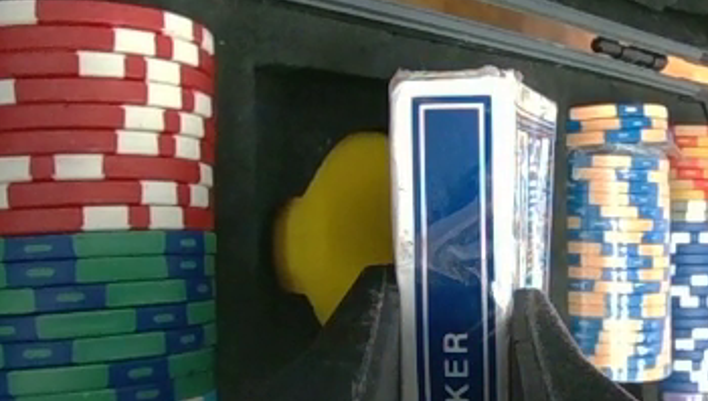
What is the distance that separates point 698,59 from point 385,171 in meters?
0.166

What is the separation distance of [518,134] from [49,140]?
65mm

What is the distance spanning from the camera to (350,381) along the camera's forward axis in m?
0.096

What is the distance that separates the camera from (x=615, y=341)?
0.224m

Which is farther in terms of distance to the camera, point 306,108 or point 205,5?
point 306,108

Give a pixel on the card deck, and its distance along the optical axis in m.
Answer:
(462, 278), 0.125 m

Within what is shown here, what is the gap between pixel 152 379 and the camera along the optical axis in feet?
0.403

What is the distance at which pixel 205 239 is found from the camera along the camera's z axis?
5.21 inches

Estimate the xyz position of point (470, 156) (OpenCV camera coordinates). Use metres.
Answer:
(0.017, -0.006, 0.125)

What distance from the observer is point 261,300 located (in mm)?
160

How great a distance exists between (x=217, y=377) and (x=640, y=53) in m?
0.169

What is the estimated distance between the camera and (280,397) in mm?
93

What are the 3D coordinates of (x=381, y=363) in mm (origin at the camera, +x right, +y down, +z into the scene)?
(4, 19, 105)

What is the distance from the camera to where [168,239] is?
125 mm

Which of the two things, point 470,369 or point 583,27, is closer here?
point 470,369

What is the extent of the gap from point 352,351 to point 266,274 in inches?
2.22

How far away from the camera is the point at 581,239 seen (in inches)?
8.96

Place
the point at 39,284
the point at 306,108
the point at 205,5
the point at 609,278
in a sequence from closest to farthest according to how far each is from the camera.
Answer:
the point at 39,284 < the point at 205,5 < the point at 306,108 < the point at 609,278
